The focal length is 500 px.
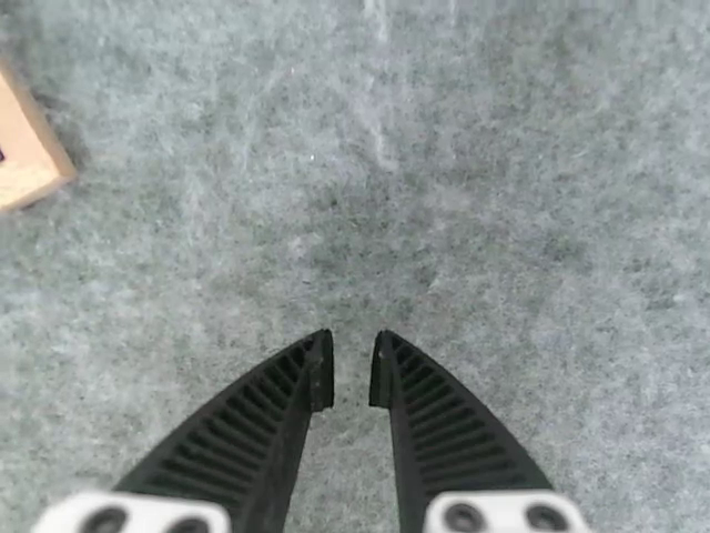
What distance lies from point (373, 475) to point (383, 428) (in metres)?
0.01

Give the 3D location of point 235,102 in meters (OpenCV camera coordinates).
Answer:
(-0.030, -0.042, 0.132)

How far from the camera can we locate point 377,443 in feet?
0.47

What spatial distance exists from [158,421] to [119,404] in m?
0.01

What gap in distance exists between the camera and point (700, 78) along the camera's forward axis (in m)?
0.14

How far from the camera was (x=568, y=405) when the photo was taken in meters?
0.15

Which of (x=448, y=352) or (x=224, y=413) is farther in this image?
(x=448, y=352)

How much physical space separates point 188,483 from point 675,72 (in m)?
0.15

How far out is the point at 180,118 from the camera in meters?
0.13

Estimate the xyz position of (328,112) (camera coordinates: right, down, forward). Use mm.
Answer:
(-6, -39, 134)

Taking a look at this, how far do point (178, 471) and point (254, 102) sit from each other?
9.1cm

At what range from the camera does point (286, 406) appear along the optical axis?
0.10 m

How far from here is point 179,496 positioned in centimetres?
7.7

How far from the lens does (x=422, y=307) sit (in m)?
0.14

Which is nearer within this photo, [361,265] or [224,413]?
[224,413]

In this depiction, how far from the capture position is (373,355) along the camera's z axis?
129 mm

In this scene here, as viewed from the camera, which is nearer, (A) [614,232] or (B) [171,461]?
(B) [171,461]
